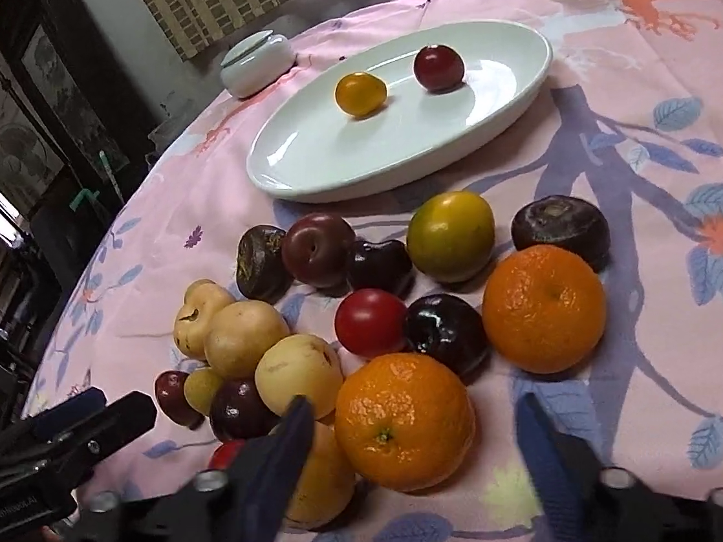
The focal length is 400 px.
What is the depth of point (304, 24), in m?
1.067
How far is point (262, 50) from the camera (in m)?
0.524
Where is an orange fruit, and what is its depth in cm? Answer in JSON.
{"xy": [544, 305], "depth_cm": 12.4}
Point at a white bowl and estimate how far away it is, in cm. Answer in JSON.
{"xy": [264, 57], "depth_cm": 52.9}
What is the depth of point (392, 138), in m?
0.274
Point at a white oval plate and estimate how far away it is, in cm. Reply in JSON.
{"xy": [311, 153], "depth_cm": 30.8}
